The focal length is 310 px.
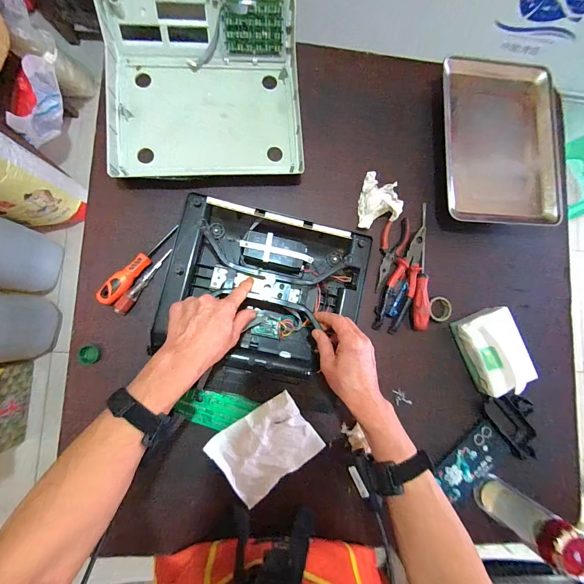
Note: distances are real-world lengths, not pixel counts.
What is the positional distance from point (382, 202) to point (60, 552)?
626mm

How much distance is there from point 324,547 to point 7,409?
1.195 m

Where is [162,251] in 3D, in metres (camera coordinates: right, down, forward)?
(-0.235, -0.074, 0.554)

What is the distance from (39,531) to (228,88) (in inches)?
27.48

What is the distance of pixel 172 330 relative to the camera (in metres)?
0.390

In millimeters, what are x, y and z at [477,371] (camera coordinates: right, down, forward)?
(346, 147, 569)

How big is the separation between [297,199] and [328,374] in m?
0.347

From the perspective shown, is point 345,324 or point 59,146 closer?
point 345,324

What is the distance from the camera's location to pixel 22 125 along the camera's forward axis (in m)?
1.026

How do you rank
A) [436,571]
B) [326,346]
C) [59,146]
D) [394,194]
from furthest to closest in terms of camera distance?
[59,146], [394,194], [326,346], [436,571]

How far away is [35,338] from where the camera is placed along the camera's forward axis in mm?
1051

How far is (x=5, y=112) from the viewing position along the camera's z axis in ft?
3.164

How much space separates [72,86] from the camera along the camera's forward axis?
1192mm

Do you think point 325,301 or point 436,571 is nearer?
point 436,571

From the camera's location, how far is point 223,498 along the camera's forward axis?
1.738 ft

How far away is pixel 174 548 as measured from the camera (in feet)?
1.652

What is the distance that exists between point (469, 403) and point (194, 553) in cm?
54.5

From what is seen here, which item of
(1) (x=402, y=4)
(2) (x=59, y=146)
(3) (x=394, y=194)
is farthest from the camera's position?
(2) (x=59, y=146)

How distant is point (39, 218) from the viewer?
113.2cm

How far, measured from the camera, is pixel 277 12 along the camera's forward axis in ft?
1.855

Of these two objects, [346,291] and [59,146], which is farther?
[59,146]

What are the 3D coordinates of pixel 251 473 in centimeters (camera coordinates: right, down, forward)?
(-7.1, 31.7, 53.4)

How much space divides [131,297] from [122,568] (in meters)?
1.379
